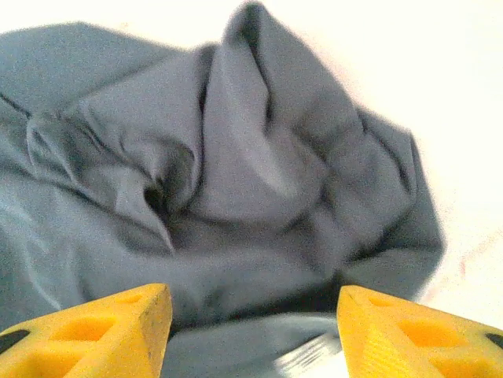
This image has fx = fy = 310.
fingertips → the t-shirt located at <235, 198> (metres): 0.09
